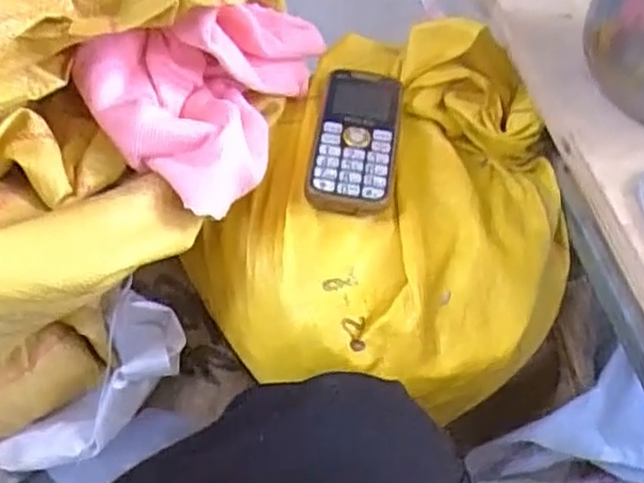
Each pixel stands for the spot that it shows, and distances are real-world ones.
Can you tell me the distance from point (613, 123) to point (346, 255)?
207 millimetres

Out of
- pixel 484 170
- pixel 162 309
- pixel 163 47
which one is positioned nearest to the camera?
pixel 163 47

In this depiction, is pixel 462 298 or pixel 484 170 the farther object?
pixel 484 170

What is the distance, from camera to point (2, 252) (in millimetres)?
396

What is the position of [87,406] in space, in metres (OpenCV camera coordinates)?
(-0.175, 0.124, 0.527)

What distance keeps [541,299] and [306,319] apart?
0.169m

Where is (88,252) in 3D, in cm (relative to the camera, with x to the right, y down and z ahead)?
(-13.6, 0.7, 41.0)

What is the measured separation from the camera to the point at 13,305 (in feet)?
1.286

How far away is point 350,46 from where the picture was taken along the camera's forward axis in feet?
1.958

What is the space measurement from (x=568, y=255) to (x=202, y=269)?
274mm

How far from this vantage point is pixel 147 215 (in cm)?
43.8

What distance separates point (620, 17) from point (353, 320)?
27.8 centimetres

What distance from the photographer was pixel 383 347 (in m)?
0.453

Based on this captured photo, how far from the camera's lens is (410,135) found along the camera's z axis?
0.538 m

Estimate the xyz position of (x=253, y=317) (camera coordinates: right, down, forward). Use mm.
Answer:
(-47, 52, 483)

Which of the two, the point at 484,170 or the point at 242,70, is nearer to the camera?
the point at 242,70

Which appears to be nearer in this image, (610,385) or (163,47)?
(163,47)

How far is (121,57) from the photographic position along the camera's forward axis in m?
0.460

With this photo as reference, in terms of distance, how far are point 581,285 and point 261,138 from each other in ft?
0.911

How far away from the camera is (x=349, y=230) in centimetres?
47.3

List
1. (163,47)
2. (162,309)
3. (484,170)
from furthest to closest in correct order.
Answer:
1. (484,170)
2. (162,309)
3. (163,47)

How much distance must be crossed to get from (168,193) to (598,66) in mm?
316

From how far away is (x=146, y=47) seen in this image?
460mm
